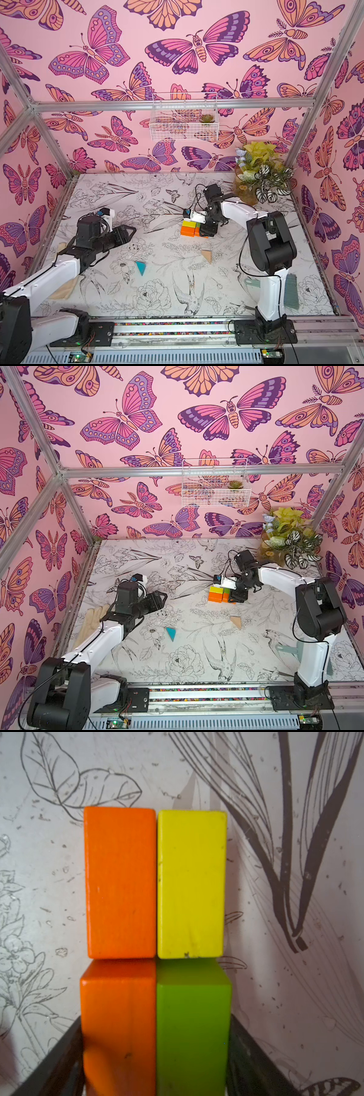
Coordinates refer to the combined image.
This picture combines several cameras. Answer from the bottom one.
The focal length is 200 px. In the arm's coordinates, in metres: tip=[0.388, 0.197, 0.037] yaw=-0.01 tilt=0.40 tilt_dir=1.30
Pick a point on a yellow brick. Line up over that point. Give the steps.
Yellow brick: pixel (192, 882)
Where the gripper would land: (156, 1026)
Gap right in the image ≈ 0.014 m
Gap up in the image ≈ 0.062 m
Image right, in the arm's axes = (cos(yaw), sin(yaw)) = (cos(-0.01), sin(-0.01)) = (1.000, -0.010)
Image up, in the arm's axes = (-sin(yaw), cos(yaw)) = (0.010, 1.000)
Move = gap right × image right + gap up × image up = 0.014 × (1.000, -0.010) + 0.062 × (0.010, 1.000) = (0.015, 0.062) m
Target = tip + move = (0.388, 0.197) + (0.015, 0.062) = (0.403, 0.259) m
Distance to move = √(0.015² + 0.062²) = 0.064 m
Lined up already (within 0.02 m)? 0.064 ≥ 0.02, so no
